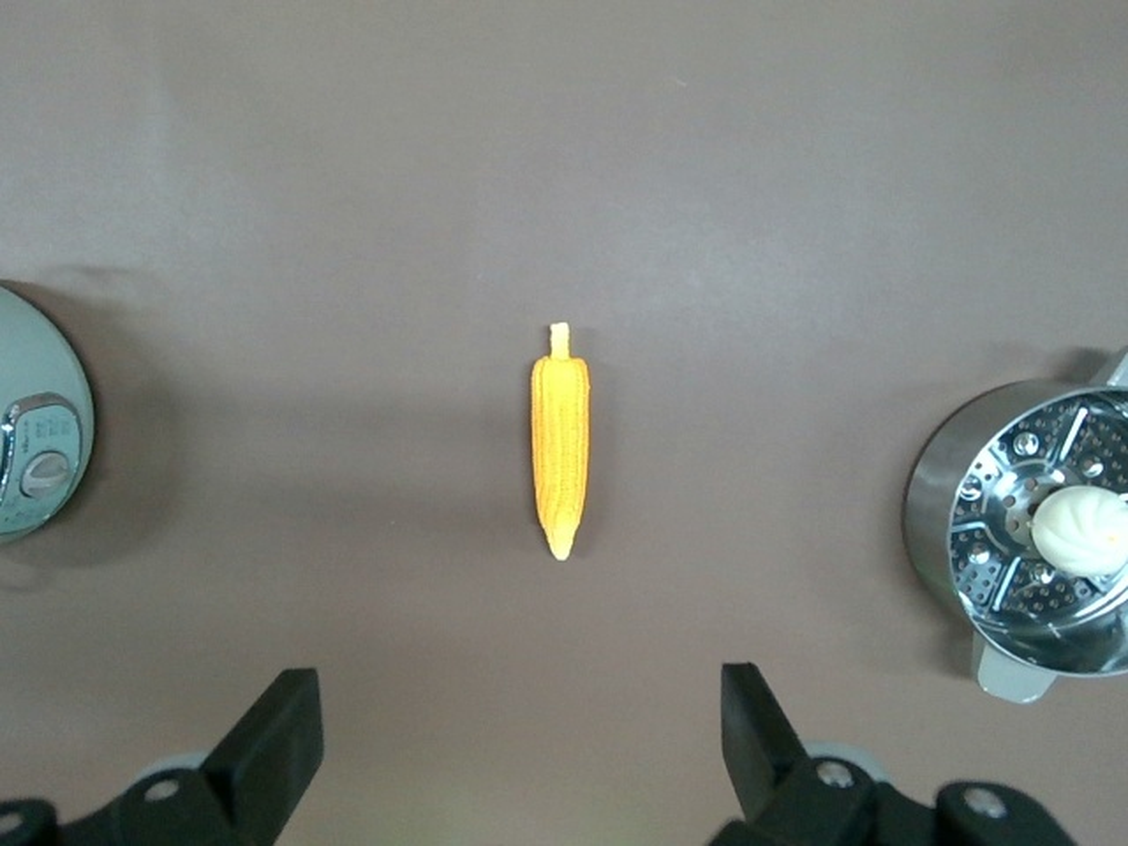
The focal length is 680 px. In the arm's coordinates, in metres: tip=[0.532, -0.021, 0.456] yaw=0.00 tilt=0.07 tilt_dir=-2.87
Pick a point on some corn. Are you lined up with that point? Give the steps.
Corn: at (559, 439)
Spot straight below the gripper: (582, 428)
Gap right in the picture ≈ -0.019 m
Gap up in the picture ≈ -0.009 m
Picture right, in the arm's axes = (cos(yaw), sin(yaw)) = (cos(0.00), sin(0.00)) = (1.000, 0.000)
Picture up, in the arm's axes = (-sin(yaw), cos(yaw)) = (0.000, 1.000)
Move = gap right * picture right + gap up * picture up = -0.019 * (1.000, 0.000) + (-0.009) * (0.000, 1.000) = (-0.019, -0.009) m
Target = tip + move = (0.532, -0.021) + (-0.019, -0.009) = (0.513, -0.030) m
Length of the move = sqrt((-0.019)^2 + (-0.009)^2) = 0.021 m
Lined up (within 0.02 m)? 0.021 >= 0.02, so no
